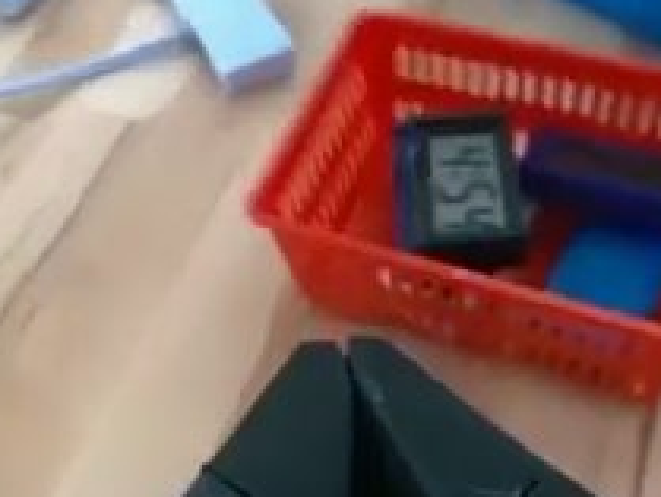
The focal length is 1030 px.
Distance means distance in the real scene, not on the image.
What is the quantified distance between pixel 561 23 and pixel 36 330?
269mm

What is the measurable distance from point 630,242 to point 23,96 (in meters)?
0.269

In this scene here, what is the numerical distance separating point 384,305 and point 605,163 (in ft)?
0.308

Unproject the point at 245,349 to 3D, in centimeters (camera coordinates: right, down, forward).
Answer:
(-3.1, 3.6, 36.9)

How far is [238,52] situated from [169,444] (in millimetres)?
183

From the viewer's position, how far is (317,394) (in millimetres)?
90

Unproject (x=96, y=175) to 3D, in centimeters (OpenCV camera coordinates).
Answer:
(-9.9, -3.1, 42.5)

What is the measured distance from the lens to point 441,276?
31.9 centimetres

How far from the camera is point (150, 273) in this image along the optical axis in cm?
39.1

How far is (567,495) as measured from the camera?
72 mm

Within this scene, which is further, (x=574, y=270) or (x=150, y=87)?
(x=150, y=87)

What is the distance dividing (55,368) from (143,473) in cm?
5.6

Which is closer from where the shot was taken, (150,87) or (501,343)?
(501,343)

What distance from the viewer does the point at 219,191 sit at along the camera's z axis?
0.417 metres

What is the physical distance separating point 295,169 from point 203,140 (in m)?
0.088

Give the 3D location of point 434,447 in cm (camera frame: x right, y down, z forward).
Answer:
(0.8, 1.5, 7.9)

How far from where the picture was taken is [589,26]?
1.536 feet

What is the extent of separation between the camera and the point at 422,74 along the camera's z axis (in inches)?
15.84

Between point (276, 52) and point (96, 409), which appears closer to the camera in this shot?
point (96, 409)

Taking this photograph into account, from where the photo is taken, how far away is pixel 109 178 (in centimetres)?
42.4

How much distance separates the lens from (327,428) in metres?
0.082
